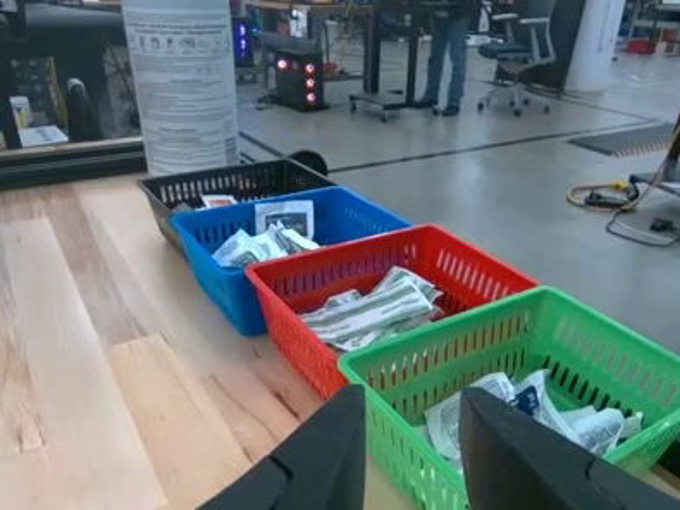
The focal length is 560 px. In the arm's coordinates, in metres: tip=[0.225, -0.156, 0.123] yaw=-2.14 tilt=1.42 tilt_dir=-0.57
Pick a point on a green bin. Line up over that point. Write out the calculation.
Green bin: pixel (534, 329)
Going straight down, the gripper lands: below the image
Gap right in the image ≈ 0.099 m
Gap up in the image ≈ 0.205 m
Image right, in the arm's axes = (cos(yaw), sin(yaw)) = (cos(-2.14), sin(-2.14)) = (-0.539, -0.842)
Image up, in the arm's axes = (-sin(yaw), cos(yaw)) = (0.842, -0.539)
Move = gap right · image right + gap up · image up = 0.099 · (-0.539, -0.842) + 0.205 · (0.842, -0.539) = (0.119, -0.194) m
Target = tip + move = (0.225, -0.156) + (0.119, -0.194) = (0.344, -0.350) m
Distance to move = √(0.119² + (-0.194)²) = 0.228 m
Lined up to begin with (within 0.02 m)? 0.228 ≥ 0.02, so no
